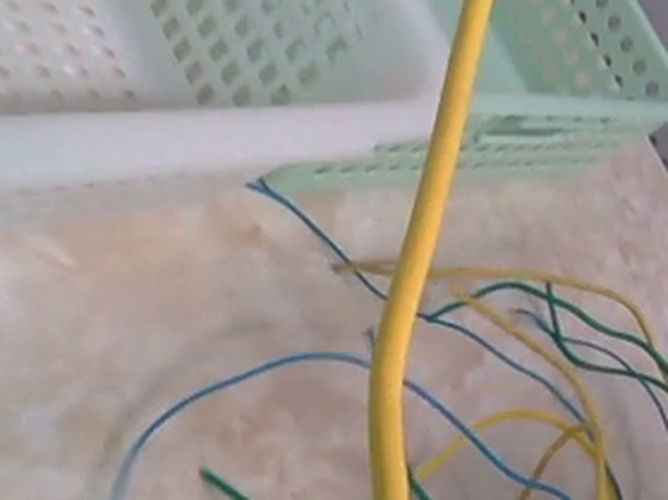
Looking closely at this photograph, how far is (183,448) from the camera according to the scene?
0.305 meters

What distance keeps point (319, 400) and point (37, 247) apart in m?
0.114

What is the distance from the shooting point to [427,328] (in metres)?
0.409

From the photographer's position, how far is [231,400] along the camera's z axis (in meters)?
0.326

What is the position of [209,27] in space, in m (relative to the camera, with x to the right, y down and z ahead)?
(-0.046, -0.082, 0.365)

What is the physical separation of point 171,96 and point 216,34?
3.0cm

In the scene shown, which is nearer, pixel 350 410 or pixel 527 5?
pixel 350 410

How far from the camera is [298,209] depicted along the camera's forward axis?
401 mm

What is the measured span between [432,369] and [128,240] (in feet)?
0.458

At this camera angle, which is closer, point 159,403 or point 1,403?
point 1,403

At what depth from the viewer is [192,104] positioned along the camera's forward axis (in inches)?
14.58

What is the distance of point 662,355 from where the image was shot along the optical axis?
0.515 m

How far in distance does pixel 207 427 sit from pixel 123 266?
63 millimetres

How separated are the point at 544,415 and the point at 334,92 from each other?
18.7cm

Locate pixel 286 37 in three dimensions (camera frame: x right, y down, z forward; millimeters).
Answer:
(-17, -75, 347)

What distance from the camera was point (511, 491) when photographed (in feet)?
1.269

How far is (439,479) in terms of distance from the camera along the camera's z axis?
36.5 cm

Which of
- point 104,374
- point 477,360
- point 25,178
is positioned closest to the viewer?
point 25,178

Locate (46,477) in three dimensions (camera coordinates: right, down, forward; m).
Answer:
(-0.084, 0.066, 0.272)

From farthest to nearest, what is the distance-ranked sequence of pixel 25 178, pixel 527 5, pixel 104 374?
pixel 527 5
pixel 104 374
pixel 25 178

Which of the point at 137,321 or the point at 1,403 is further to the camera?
the point at 137,321

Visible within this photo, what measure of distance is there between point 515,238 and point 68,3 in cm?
24.3

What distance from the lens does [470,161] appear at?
0.446 m
